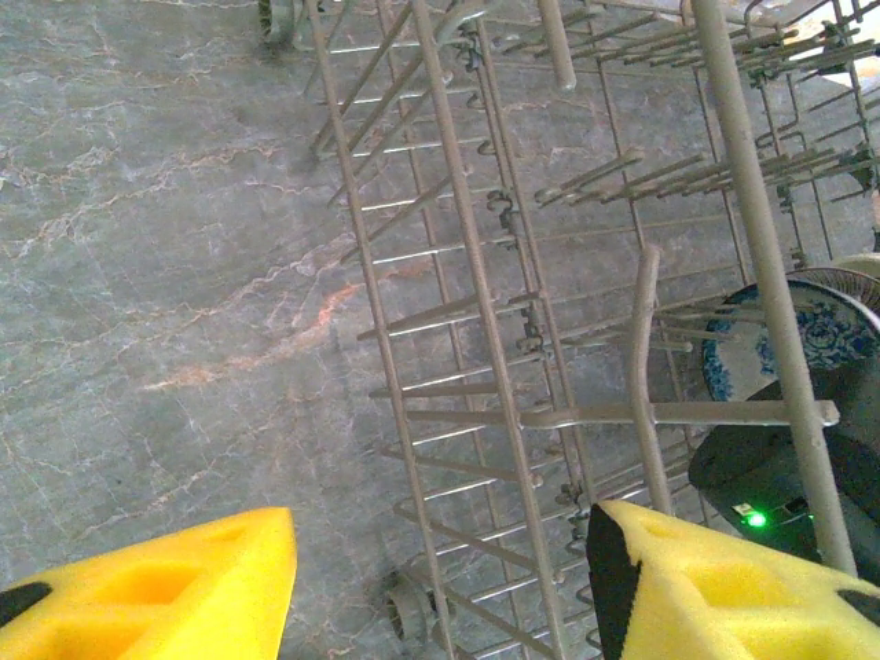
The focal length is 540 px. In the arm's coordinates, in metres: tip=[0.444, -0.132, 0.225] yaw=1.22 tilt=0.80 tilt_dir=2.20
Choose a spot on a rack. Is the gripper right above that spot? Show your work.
Rack: at (502, 392)
Going straight down, the gripper lands at: (239, 470)
Error right in the image ~ 0.050 m
Error up in the image ~ 0.029 m
Image right, in the arm's axes = (cos(yaw), sin(yaw)) = (cos(1.22), sin(1.22)) = (0.344, 0.939)
Image up, in the arm's axes = (-sin(yaw), cos(yaw)) = (-0.939, 0.344)
Move = error right * image right + error up * image up = 0.050 * (0.344, 0.939) + 0.029 * (-0.939, 0.344) = (-0.010, 0.057) m
Goal = tip + move = (0.444, -0.132) + (-0.010, 0.057) = (0.434, -0.075) m
Distance to move = sqrt((-0.010)**2 + 0.057**2) = 0.058 m
Lined up (within 0.02 m)? 0.058 >= 0.02, so no
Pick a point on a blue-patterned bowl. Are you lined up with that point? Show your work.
Blue-patterned bowl: at (839, 329)
Going straight down, the gripper lands at: (239, 470)
Error right in the image ~ 0.354 m
Error up in the image ~ 0.082 m
Image right, in the arm's axes = (cos(yaw), sin(yaw)) = (cos(1.22), sin(1.22)) = (0.344, 0.939)
Image up, in the arm's axes = (-sin(yaw), cos(yaw)) = (-0.939, 0.344)
Move = error right * image right + error up * image up = 0.354 * (0.344, 0.939) + 0.082 * (-0.939, 0.344) = (0.045, 0.361) m
Goal = tip + move = (0.444, -0.132) + (0.045, 0.361) = (0.489, 0.229) m
Distance to move = sqrt(0.045**2 + 0.361**2) = 0.364 m
Lined up (within 0.02 m)? 0.364 >= 0.02, so no
